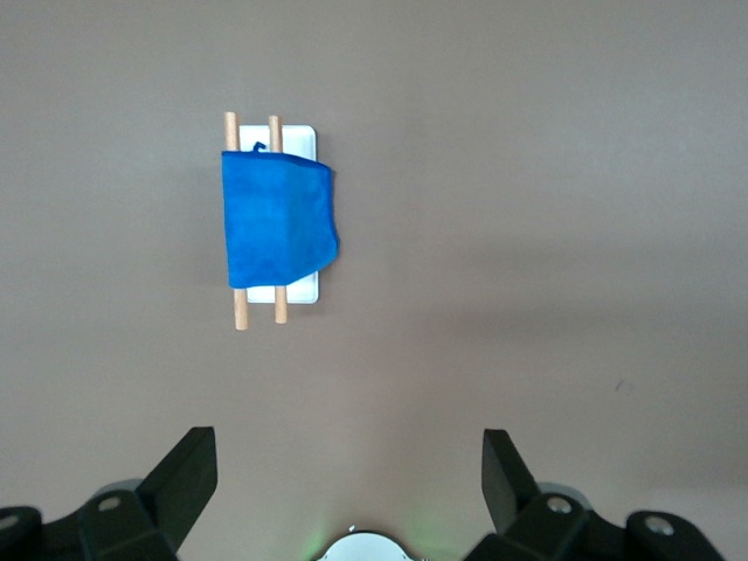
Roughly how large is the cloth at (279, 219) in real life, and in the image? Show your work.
True span ≈ 15.2 cm
Edges: (276, 153), (284, 286)
Apparent span = √((284 − 276)² + (286 − 153)²) = 133 px
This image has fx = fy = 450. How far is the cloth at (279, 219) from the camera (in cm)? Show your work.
Depth = focal length × true span ÷ apparent span = 450 × 15.2 ÷ 133 = 51.4 cm
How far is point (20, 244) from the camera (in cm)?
64.1
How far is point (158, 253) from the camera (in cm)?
64.2
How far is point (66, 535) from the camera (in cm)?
10.2
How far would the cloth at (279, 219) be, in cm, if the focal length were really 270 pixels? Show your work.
Depth = focal length × true span ÷ apparent span = 270 × 15.2 ÷ 133 = 30.9 cm
